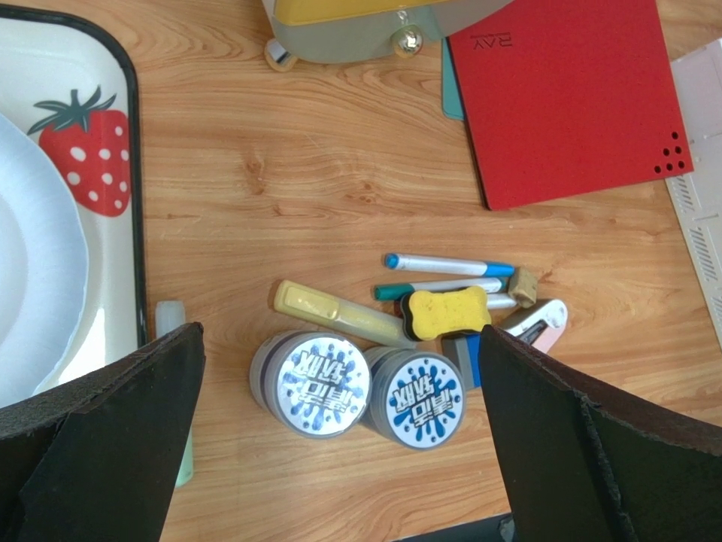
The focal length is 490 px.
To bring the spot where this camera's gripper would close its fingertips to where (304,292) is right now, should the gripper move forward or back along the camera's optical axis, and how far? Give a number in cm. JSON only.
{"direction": "forward", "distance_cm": 20.2}

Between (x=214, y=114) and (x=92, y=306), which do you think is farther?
(x=214, y=114)

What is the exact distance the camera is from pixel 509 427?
0.122 meters

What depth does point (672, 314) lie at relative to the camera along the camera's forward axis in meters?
0.533

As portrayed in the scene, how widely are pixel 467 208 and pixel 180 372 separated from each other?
1.150 feet

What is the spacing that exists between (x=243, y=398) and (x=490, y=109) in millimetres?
325

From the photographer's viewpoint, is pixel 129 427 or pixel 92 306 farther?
pixel 92 306

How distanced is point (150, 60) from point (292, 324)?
0.212 metres

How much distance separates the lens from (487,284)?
1.388 ft

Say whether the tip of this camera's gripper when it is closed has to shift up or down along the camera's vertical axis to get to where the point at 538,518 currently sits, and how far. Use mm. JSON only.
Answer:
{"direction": "down", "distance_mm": 32}

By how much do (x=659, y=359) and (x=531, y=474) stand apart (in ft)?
1.625

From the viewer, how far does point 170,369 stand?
0.117 metres

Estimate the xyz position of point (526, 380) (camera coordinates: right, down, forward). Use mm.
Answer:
(37, 25, 111)

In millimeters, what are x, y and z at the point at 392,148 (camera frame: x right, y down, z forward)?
(26, -102, 410)

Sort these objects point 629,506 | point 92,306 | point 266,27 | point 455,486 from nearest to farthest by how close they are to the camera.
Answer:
point 629,506, point 92,306, point 266,27, point 455,486

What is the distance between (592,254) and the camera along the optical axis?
0.492 m

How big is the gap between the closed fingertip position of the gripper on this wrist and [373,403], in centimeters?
17.9

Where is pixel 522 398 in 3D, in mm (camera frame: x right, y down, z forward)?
(37, 29, 113)

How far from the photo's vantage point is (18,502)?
62mm

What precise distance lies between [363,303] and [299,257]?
63 mm

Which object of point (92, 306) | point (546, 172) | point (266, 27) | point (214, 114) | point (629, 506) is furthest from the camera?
point (546, 172)

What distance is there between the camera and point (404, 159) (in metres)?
0.414

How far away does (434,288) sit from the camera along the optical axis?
40.1 centimetres

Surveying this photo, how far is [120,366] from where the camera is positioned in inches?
4.05

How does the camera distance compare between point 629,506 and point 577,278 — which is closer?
point 629,506

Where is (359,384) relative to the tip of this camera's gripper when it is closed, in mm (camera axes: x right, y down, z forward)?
(5, 49, 151)

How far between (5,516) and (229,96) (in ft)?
1.121
